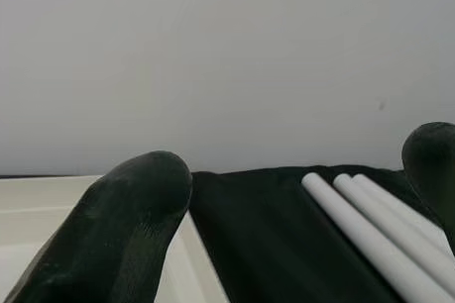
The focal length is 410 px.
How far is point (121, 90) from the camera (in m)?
0.49
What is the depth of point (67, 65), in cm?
44.8
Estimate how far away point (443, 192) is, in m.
0.09
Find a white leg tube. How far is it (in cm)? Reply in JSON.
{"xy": [404, 242], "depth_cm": 47.8}
